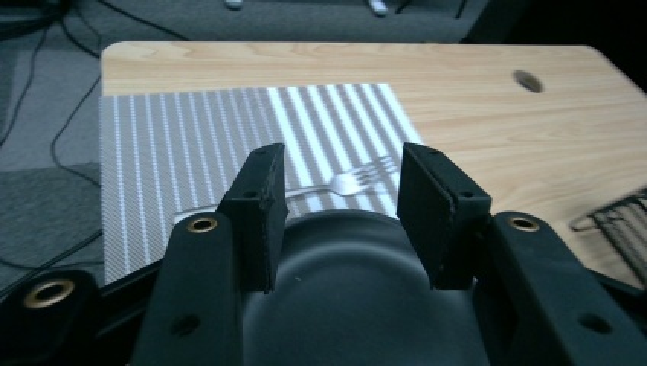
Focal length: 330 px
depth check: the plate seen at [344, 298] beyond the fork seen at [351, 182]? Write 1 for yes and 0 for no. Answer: 0
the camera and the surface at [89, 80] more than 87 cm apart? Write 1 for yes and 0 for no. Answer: 1
